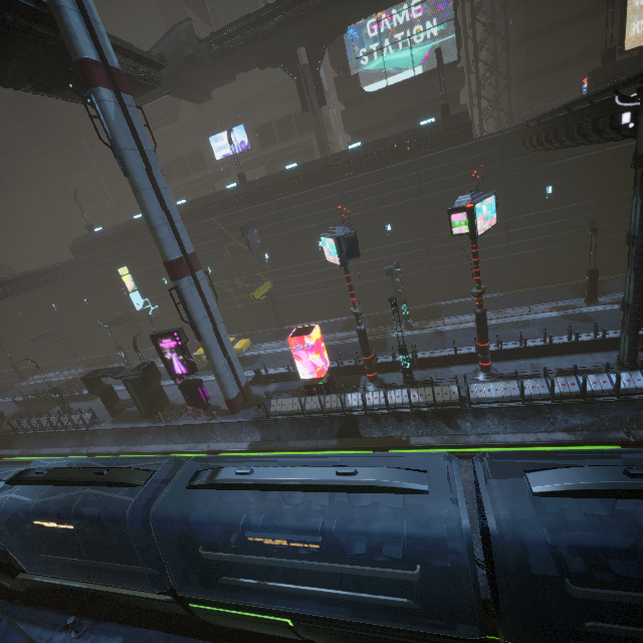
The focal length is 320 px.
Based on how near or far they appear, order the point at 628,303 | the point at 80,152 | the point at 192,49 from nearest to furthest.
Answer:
the point at 628,303 < the point at 192,49 < the point at 80,152

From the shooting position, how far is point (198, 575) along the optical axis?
9750 millimetres

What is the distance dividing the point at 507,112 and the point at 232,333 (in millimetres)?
35522

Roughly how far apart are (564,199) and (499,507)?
22560 millimetres

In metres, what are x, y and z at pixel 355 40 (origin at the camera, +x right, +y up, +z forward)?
(3.21, 26.80, 30.69)

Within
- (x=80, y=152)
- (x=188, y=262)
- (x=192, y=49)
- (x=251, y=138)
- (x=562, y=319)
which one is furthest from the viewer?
(x=80, y=152)

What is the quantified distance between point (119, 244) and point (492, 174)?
36123 mm

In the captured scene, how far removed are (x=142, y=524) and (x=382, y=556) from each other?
6723 mm

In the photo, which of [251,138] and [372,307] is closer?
[372,307]

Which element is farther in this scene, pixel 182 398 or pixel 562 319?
pixel 182 398

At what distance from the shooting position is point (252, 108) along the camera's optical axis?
39.4m

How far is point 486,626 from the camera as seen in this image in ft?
28.5

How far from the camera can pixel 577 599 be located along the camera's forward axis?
7.33m

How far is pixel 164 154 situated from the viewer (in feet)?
145

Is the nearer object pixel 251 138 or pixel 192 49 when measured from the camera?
pixel 192 49

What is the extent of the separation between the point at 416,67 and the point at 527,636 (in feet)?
128

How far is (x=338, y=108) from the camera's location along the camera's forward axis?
242 feet

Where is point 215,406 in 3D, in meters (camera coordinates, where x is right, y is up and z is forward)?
(-7.34, -5.88, 22.25)

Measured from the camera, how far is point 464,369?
18.7 metres

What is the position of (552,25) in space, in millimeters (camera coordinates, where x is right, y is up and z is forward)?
(20350, 26114, 28375)

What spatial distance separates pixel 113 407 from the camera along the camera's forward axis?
24453 mm

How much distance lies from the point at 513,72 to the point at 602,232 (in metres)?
20.0

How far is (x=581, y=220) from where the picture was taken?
23688 millimetres
